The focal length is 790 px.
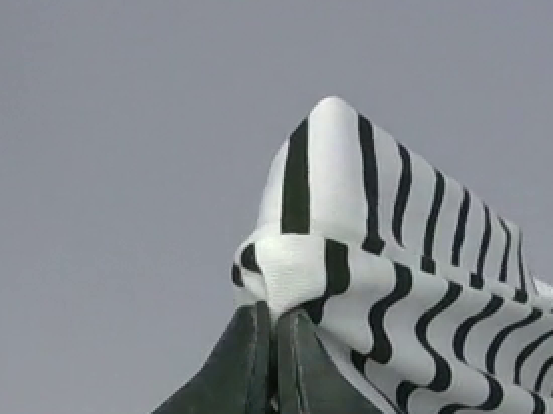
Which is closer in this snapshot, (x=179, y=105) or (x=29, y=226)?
(x=179, y=105)

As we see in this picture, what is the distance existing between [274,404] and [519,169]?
1.148ft

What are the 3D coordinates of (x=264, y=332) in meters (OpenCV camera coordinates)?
(-0.002, 0.020, 0.126)

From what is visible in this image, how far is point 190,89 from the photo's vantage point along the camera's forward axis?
37.6 cm

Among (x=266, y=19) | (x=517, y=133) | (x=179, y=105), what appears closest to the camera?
(x=266, y=19)

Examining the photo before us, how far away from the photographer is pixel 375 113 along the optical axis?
1.286 ft

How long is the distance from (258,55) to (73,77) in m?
0.086

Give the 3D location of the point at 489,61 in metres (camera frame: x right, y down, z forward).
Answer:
(0.101, -0.069, 0.377)

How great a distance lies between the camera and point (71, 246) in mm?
437

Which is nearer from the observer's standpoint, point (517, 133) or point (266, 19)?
point (266, 19)

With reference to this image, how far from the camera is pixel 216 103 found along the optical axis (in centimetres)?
38.2

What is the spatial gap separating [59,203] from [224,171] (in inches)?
3.50

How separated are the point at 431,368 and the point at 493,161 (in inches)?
9.49

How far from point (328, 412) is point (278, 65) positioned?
29.3cm

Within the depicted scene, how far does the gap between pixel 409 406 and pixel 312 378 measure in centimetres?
9.9

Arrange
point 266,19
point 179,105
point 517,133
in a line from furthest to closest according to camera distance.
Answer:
point 517,133 → point 179,105 → point 266,19

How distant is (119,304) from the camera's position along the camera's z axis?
18.56 inches

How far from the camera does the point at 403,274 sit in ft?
0.641

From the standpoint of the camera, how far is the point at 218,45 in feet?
1.185

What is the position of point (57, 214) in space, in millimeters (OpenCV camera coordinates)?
(-116, 4, 421)

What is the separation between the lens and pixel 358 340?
179 millimetres

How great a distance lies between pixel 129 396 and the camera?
0.534m
